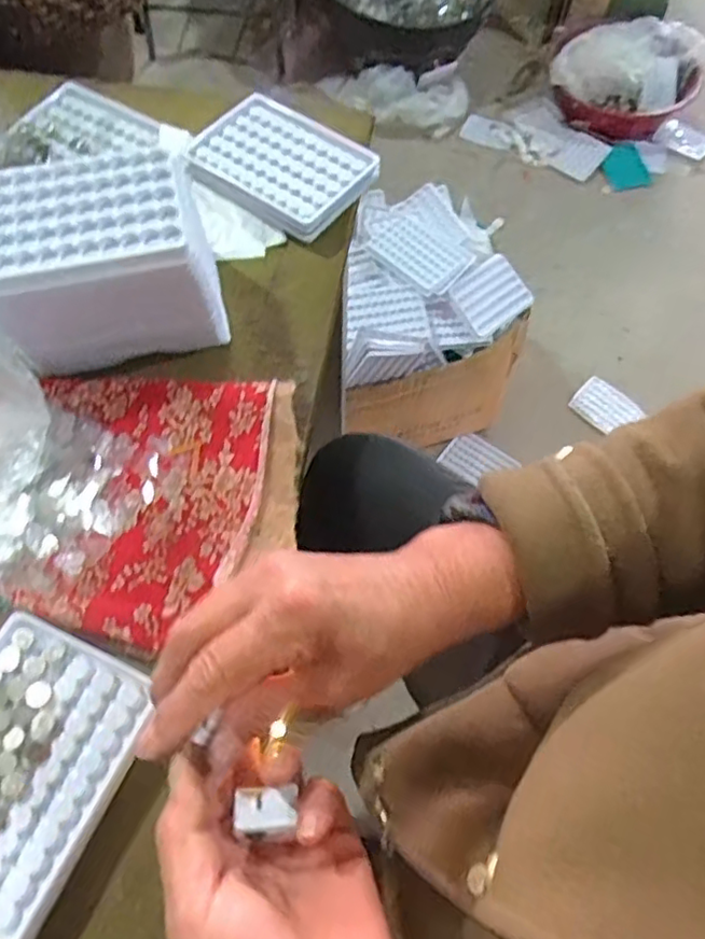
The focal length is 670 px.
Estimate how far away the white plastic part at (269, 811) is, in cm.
27.7
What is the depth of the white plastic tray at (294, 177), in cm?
52.3
